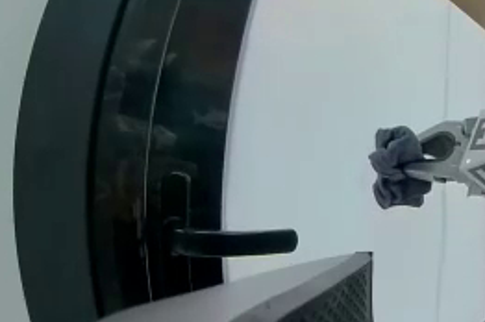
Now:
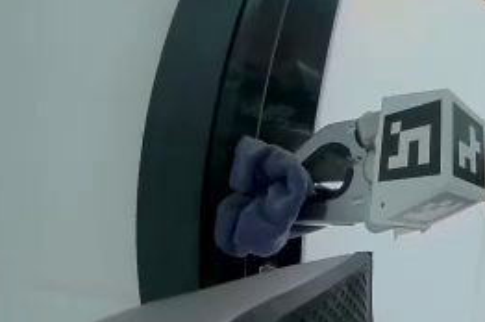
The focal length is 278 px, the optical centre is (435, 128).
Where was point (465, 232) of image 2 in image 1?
[420, 245]
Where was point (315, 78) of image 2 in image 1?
[224, 79]
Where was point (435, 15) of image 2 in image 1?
[377, 3]
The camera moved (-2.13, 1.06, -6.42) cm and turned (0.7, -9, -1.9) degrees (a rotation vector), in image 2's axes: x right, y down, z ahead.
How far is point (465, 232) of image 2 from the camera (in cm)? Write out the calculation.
Match in image 1: (420, 245)
Lens distortion: too large to triangulate
Depth by eye ≈ 57.3 cm
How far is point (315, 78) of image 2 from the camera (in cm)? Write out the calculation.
Match in image 1: (224, 79)
Lens distortion: too large to triangulate
Depth by eye ≈ 35.1 cm
